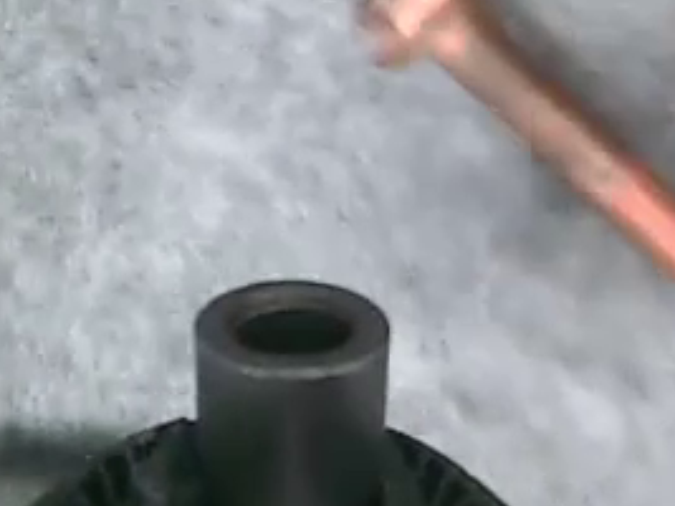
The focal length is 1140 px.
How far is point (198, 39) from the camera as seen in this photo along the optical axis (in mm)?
172

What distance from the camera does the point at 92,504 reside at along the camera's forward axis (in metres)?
0.110

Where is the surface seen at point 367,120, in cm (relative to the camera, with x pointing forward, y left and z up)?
(17.6, -0.5, 2.0)

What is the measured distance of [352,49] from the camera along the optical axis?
172 mm

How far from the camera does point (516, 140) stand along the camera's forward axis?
17.7cm

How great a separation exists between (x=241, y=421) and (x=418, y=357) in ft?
0.271

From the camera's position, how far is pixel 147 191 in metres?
0.180

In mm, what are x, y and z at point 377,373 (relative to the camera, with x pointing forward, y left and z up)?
(114, -4, -12)

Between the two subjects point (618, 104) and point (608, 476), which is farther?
point (608, 476)

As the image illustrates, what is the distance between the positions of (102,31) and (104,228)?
0.031 m

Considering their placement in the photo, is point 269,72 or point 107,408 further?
point 107,408

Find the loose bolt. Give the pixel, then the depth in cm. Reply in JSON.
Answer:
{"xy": [544, 150], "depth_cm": 16.9}

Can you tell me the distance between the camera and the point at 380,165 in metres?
0.179

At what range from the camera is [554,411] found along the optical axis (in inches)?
7.63

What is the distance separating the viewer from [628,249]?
7.23 inches

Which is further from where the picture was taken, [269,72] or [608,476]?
[608,476]

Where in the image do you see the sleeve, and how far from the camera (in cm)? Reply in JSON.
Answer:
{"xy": [289, 466], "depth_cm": 11.1}

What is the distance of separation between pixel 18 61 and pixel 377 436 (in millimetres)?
90
